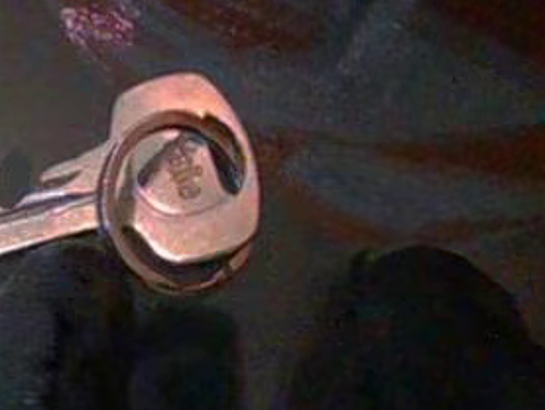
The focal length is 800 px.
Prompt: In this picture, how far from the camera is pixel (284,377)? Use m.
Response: 0.121

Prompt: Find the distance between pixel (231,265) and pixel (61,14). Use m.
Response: 0.059

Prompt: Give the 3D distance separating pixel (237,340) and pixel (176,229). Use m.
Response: 0.032

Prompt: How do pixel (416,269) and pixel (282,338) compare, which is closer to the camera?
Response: pixel (416,269)

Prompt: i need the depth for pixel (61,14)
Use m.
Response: 0.132

